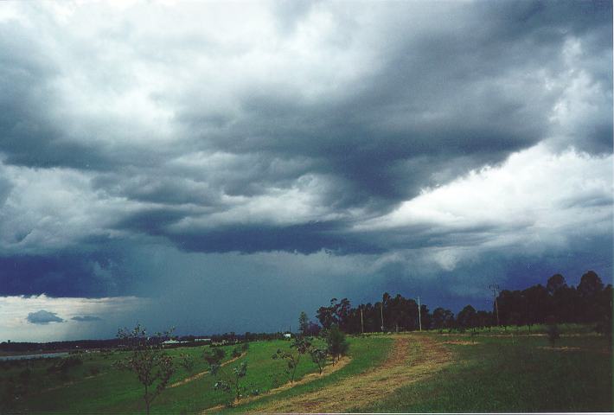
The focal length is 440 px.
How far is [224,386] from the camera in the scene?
121 ft

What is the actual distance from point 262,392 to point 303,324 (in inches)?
405

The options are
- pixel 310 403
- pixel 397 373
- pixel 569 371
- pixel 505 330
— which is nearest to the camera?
pixel 569 371

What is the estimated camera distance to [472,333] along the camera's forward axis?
241 feet

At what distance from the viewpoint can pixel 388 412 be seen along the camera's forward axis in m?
18.9

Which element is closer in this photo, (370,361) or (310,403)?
(310,403)

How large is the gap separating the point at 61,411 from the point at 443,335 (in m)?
59.5

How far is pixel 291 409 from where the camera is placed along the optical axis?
24516 millimetres

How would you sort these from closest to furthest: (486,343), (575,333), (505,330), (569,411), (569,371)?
(569,411) < (569,371) < (575,333) < (486,343) < (505,330)

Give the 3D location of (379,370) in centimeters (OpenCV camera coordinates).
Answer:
(605, 1366, 3691)

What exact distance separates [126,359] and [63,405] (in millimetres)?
37447

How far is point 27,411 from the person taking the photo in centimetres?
4988

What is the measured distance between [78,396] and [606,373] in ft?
205

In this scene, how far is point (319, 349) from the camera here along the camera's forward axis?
46531mm

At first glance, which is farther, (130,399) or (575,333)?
(130,399)

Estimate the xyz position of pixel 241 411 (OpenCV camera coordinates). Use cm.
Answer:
(-415, 1300, 2800)

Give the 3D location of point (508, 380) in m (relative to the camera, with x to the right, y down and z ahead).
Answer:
(9.96, 8.55, 21.72)

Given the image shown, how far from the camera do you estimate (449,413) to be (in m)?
17.0

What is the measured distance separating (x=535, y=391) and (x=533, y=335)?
130 feet

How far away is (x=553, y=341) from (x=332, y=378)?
17.0 m

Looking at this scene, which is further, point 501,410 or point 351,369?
point 351,369

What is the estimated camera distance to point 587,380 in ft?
61.6

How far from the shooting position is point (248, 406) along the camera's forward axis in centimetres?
3056
